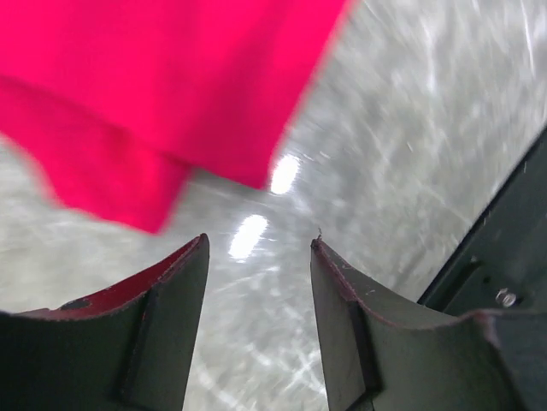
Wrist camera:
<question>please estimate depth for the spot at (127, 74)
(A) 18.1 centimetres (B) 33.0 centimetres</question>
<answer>(A)</answer>
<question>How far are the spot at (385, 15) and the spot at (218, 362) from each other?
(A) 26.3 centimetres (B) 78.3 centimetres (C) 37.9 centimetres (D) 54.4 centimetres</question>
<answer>(A)</answer>
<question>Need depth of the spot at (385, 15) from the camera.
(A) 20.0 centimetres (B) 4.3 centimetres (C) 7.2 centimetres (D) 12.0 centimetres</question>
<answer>(A)</answer>
